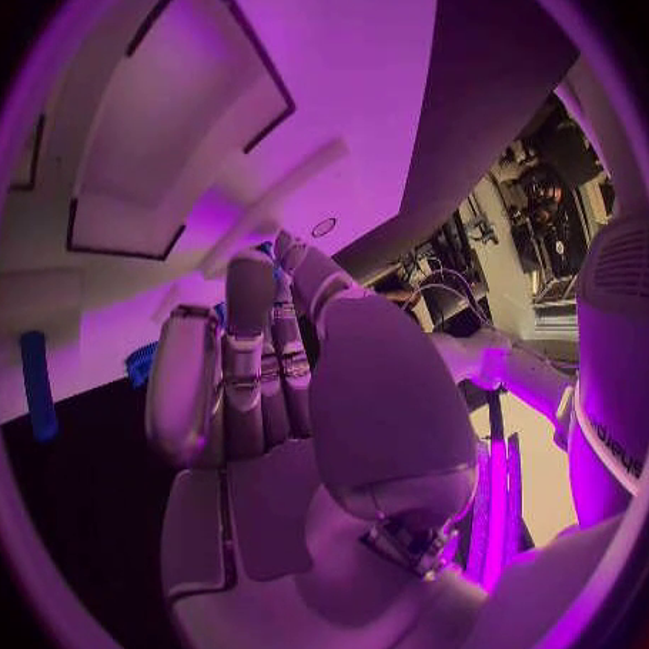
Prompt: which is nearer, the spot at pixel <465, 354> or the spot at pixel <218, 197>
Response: The spot at pixel <218, 197>

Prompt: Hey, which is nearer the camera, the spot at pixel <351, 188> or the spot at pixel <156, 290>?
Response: The spot at pixel <156, 290>

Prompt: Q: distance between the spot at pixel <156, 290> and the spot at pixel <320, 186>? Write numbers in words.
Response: Twelve centimetres

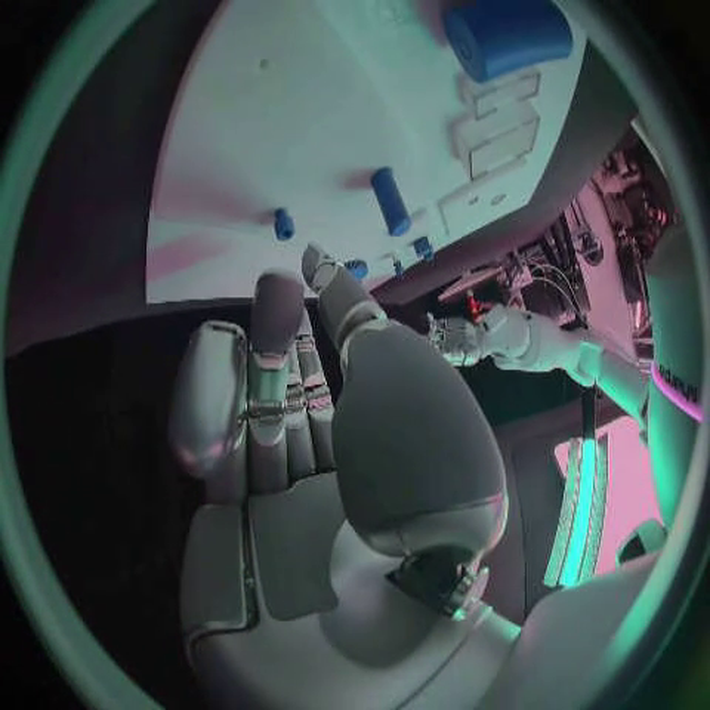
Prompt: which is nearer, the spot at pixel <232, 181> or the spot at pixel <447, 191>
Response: The spot at pixel <232, 181>

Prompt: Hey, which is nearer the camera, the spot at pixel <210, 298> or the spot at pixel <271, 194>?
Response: The spot at pixel <271, 194>

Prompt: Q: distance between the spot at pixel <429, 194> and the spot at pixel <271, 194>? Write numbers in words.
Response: Fifteen centimetres

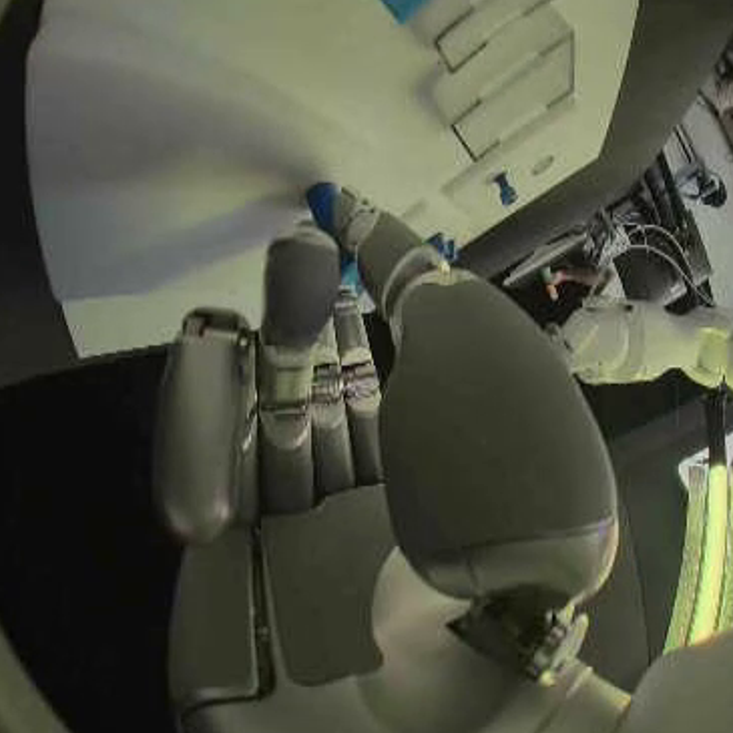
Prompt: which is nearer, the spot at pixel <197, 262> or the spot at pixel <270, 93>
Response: The spot at pixel <270, 93>

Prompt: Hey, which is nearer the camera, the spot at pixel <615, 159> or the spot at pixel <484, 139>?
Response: The spot at pixel <484, 139>

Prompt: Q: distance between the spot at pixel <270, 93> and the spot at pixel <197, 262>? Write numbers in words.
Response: Nine centimetres

